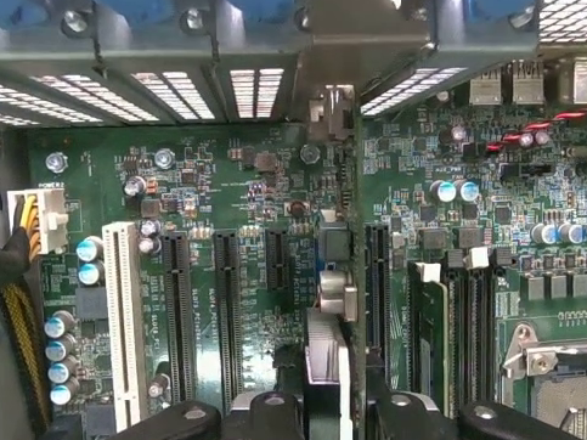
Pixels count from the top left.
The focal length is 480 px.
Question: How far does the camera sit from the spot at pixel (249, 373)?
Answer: ~7.9 in

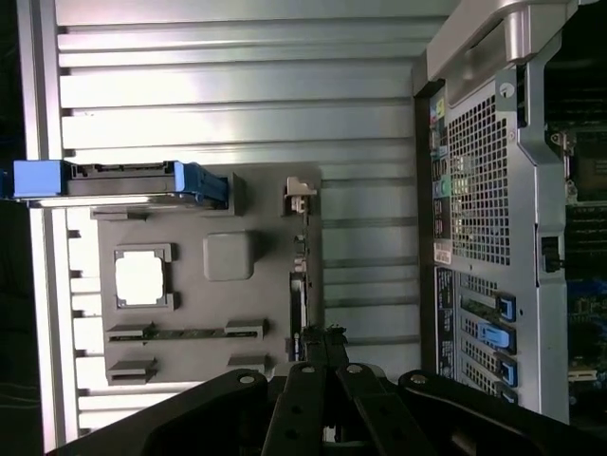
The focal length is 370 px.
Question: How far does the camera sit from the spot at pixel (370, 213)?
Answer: ~14.6 in

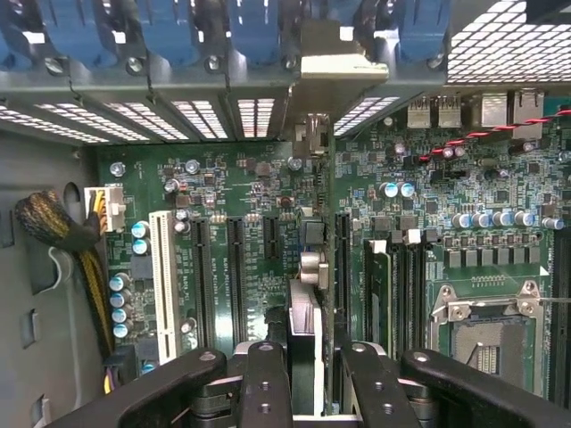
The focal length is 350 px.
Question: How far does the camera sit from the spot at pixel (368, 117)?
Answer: ~5.7 in

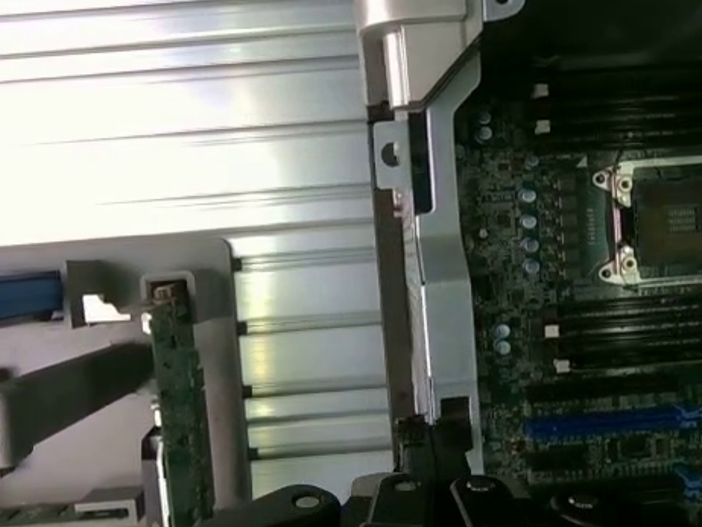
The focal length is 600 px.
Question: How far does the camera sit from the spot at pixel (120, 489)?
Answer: ~14.6 in

